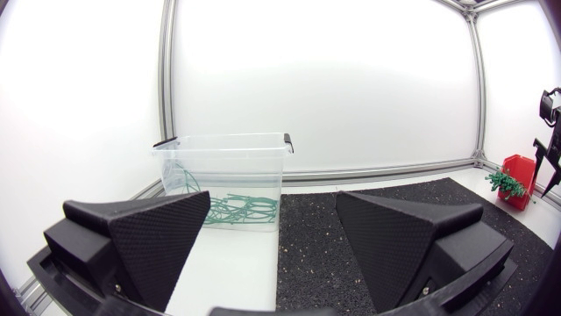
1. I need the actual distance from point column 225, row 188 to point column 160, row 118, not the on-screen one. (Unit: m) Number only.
0.394
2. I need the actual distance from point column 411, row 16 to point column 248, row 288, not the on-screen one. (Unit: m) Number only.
0.946
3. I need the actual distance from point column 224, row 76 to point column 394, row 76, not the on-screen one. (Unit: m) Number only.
0.576
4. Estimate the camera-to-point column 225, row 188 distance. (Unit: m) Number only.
0.352
